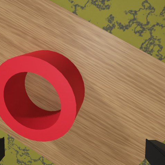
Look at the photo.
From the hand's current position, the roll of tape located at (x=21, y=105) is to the left.
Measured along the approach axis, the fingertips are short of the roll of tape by 119 millimeters.
